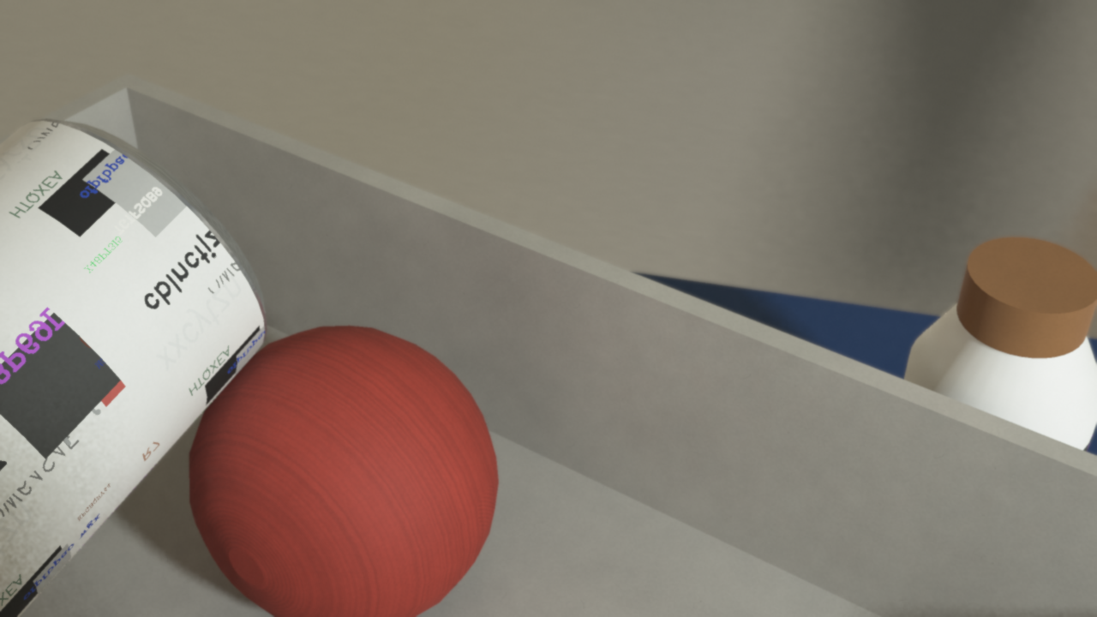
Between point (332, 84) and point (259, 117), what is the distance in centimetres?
12.6

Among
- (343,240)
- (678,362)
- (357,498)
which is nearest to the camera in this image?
(357,498)

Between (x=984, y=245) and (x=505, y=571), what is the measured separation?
149 millimetres

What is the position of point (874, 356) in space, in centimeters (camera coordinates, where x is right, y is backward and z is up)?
(10.6, -45.7, -1.5)

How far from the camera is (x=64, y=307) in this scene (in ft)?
0.927

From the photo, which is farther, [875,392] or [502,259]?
[502,259]

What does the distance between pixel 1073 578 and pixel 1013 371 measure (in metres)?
0.050

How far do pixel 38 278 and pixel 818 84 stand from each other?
5.735ft

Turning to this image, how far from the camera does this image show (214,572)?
0.375m

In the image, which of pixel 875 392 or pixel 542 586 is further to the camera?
pixel 542 586

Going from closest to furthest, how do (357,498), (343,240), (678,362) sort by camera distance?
(357,498), (678,362), (343,240)

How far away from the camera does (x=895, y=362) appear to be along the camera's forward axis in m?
0.454

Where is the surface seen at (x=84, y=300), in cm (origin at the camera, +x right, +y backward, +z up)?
(-9.4, -28.5, 0.2)

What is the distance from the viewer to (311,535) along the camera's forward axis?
313 mm

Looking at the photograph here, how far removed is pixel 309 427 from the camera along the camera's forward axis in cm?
31.5

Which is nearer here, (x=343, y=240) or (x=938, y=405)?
(x=938, y=405)

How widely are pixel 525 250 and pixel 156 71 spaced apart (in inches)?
66.08

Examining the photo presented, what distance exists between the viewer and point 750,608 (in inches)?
14.49

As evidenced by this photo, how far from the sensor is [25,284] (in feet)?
0.922

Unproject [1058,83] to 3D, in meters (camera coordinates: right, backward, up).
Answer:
(0.706, -1.951, 0.312)

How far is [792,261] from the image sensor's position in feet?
5.262

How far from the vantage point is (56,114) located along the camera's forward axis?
0.421m

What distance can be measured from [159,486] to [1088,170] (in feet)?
5.248
